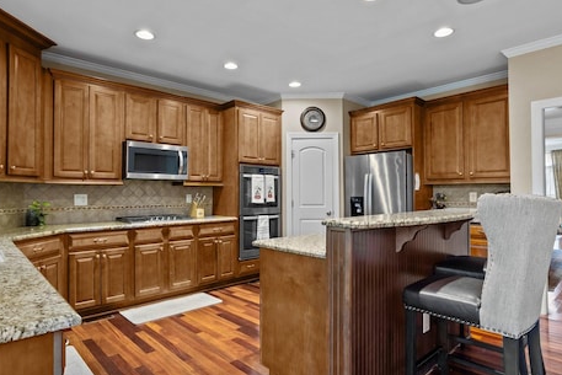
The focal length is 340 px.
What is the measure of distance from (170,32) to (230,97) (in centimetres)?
205

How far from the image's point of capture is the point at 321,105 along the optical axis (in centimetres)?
513

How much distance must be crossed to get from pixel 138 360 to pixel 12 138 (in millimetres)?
2089

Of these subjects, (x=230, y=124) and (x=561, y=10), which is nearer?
(x=561, y=10)

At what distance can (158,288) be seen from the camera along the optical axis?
3717mm

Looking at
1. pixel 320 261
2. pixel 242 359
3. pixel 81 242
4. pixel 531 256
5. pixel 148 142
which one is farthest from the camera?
pixel 148 142

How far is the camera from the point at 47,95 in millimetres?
3317

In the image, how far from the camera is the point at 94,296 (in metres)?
3.29

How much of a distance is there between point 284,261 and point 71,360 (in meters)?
1.78

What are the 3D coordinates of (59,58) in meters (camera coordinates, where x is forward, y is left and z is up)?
(3.64, 2.35, 1.37)

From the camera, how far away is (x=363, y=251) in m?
1.71

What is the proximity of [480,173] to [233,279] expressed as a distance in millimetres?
3341

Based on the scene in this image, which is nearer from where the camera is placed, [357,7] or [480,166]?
[357,7]

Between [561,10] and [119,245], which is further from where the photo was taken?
[119,245]

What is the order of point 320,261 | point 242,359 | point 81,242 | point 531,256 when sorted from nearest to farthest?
point 531,256
point 320,261
point 242,359
point 81,242

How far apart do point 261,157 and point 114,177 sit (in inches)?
74.0

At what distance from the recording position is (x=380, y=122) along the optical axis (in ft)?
15.8

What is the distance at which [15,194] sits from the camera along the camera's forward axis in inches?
131

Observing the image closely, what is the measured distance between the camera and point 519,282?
1.46 metres

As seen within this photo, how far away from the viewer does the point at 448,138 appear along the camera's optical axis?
4385 mm

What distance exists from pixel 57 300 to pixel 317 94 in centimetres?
454

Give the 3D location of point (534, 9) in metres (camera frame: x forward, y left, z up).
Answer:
(2.73, -2.00, 1.41)

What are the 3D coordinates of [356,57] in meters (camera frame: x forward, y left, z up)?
(3.75, -0.82, 1.42)
